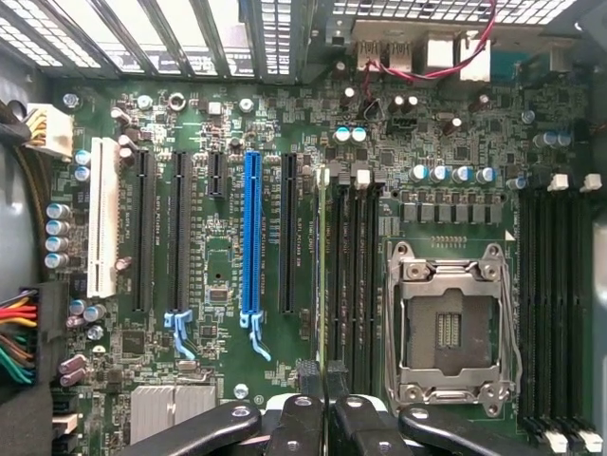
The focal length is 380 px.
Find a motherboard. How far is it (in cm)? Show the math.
Position in the image: (258, 230)
Edges: (52, 268), (587, 261)
Apparent size = √((587 - 52)² + (268 - 261)²) = 535 px
Real size ≈ 31.5 cm
Distance from the camera = focal length × real size / apparent size = 380 × 31.5 / 535 = 22.4 cm
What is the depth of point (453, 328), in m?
0.219
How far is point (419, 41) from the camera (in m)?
0.203
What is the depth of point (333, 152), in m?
0.220
